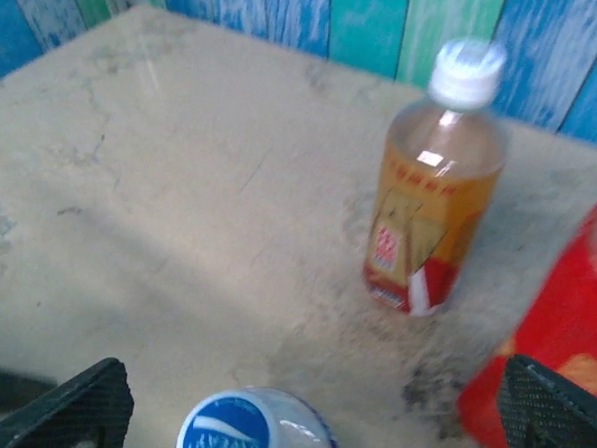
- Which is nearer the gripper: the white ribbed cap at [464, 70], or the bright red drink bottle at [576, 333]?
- the bright red drink bottle
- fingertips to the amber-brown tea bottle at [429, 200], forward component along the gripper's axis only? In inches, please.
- 5.6 inches
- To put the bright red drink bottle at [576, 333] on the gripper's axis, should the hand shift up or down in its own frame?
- down
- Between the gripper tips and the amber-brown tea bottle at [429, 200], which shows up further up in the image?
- the amber-brown tea bottle at [429, 200]
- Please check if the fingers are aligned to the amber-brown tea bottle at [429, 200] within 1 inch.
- no
